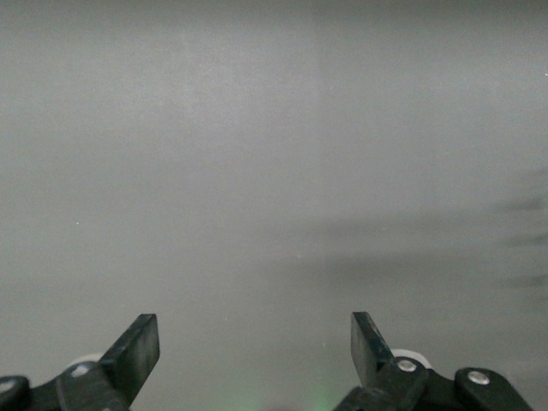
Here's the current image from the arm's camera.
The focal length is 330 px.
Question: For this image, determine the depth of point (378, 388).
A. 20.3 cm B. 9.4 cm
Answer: B.

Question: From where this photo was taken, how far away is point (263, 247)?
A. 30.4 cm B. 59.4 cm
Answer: B.

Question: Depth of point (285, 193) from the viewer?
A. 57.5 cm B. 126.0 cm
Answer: A.

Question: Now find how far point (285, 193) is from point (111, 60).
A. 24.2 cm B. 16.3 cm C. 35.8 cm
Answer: C.

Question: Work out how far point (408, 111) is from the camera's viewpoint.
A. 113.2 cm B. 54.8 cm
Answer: B.

